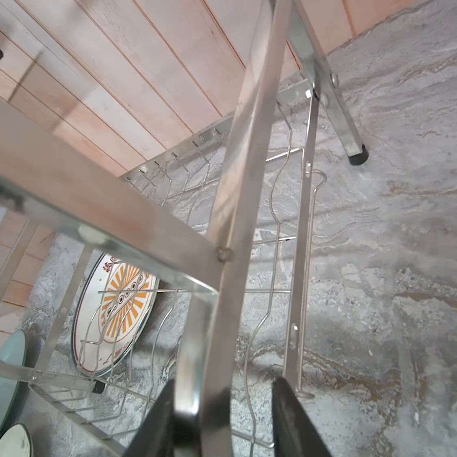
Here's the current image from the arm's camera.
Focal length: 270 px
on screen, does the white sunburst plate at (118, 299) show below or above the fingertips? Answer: above
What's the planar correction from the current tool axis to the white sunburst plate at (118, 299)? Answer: left: 6.5 in; down: 6.5 in
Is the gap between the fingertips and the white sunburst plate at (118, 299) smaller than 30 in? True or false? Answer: true
